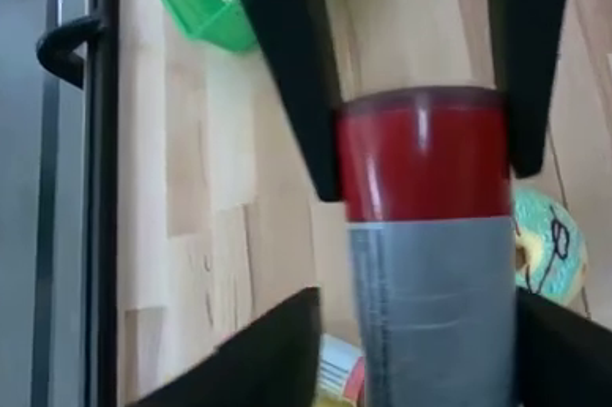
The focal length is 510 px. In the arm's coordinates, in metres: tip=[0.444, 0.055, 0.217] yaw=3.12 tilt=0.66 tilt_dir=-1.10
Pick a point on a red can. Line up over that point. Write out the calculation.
Red can: pixel (428, 267)
Where the gripper would land: (416, 305)
Gap right in the image ≈ 0.009 m
Gap up in the image ≈ 0.004 m
Image right, in the arm's axes = (cos(yaw), sin(yaw)) = (cos(3.12), sin(3.12)) = (-1.000, 0.022)
Image up, in the arm's axes = (-sin(yaw), cos(yaw)) = (-0.022, -1.000)
Move = gap right * image right + gap up * image up = 0.009 * (-1.000, 0.022) + 0.004 * (-0.022, -1.000) = (-0.009, -0.004) m
Goal = tip + move = (0.444, 0.055) + (-0.009, -0.004) = (0.435, 0.051) m
Length of the move = sqrt((-0.009)^2 + (-0.004)^2) = 0.010 m
Lined up to begin with (within 0.02 m)? 0.010 < 0.02, so yes
